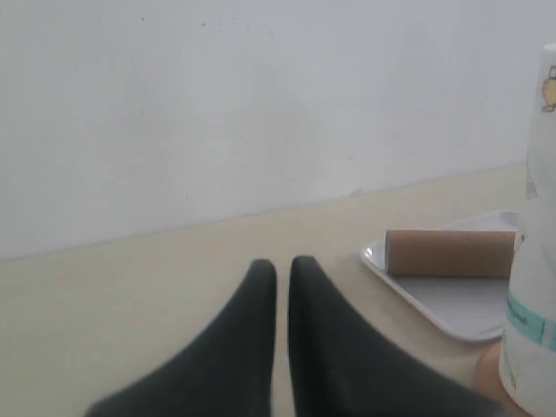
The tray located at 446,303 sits 19.2 in from the camera.
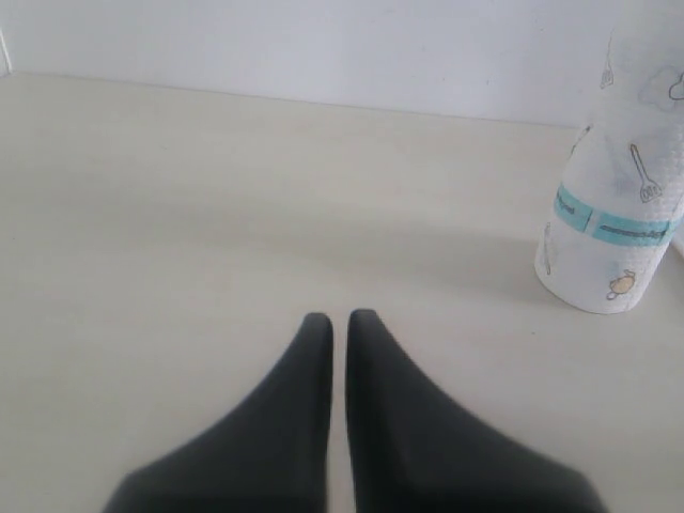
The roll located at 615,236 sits 13.9 in from the camera.
